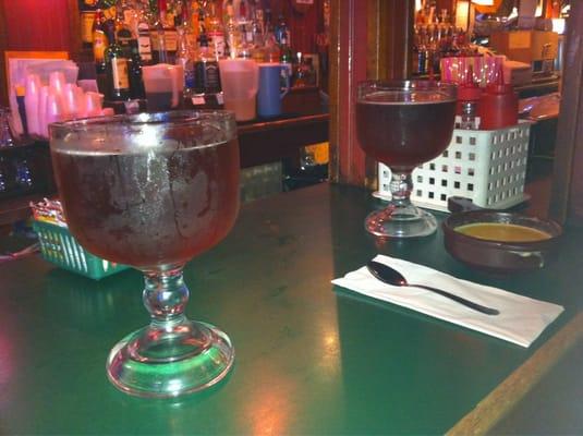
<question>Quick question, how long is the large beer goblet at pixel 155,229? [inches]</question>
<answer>I'd guess 8.2in.</answer>
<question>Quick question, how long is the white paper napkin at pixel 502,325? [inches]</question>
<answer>I'd guess 7.0in.</answer>
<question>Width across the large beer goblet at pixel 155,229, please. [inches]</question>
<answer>Maybe 4.7in.</answer>
